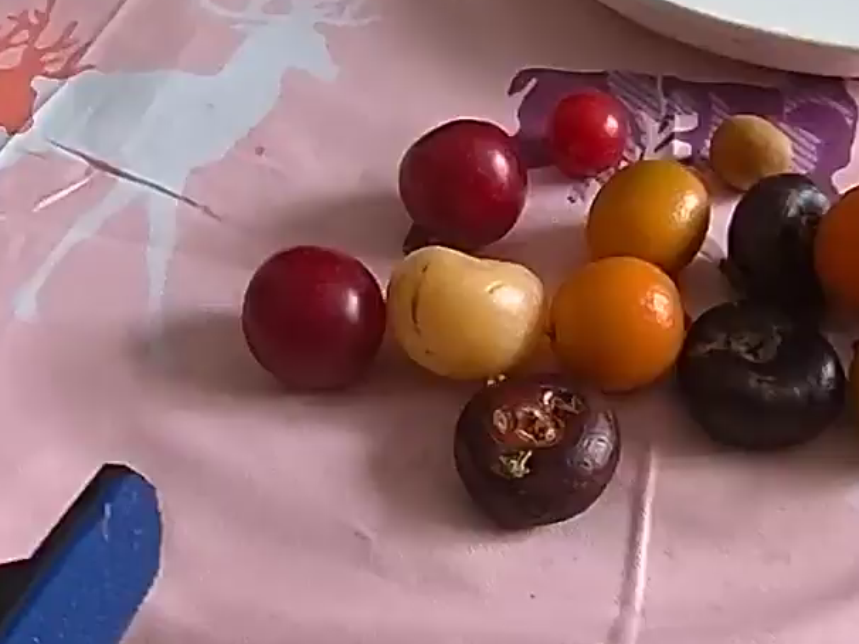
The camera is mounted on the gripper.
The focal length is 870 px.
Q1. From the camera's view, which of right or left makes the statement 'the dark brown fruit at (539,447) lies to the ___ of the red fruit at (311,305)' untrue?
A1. left

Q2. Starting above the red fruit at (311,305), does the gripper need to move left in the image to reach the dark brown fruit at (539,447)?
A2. no

